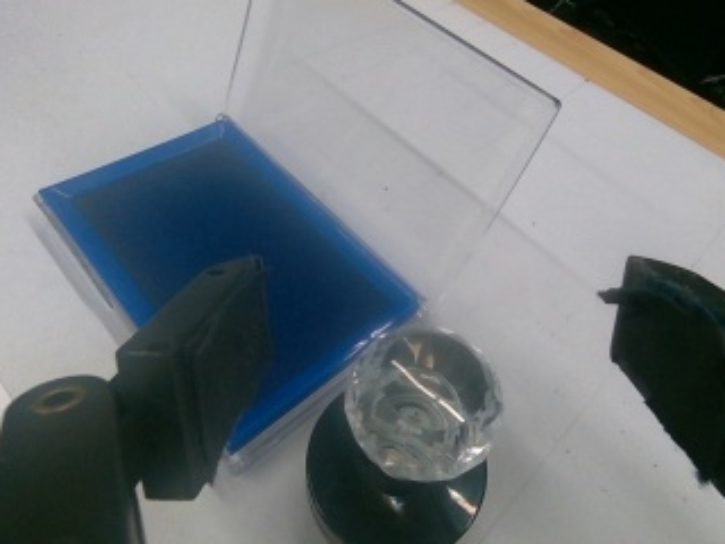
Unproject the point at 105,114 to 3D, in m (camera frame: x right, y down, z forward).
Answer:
(-0.127, -0.079, 0.254)

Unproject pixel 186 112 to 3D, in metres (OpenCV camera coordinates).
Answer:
(-0.090, -0.083, 0.261)

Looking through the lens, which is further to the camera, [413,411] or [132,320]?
[132,320]

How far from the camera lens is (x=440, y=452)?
3.92 inches

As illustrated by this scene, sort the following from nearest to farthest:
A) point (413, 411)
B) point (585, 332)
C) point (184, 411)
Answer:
point (184, 411), point (413, 411), point (585, 332)

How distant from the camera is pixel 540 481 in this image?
162mm

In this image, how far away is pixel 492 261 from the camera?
0.218 metres

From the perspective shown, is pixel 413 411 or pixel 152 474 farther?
pixel 413 411

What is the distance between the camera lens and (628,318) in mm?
92

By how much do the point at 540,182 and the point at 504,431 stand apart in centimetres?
13.9

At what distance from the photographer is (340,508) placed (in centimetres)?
13.2

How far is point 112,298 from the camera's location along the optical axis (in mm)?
181

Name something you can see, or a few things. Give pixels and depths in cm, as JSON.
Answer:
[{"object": "stamp", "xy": [422, 422], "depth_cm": 10.1}]

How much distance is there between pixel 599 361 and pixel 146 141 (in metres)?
0.229

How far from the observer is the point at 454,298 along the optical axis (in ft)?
0.673

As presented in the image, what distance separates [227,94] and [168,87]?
0.031m

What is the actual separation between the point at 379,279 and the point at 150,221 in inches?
3.64

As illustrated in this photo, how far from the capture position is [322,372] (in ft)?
0.540
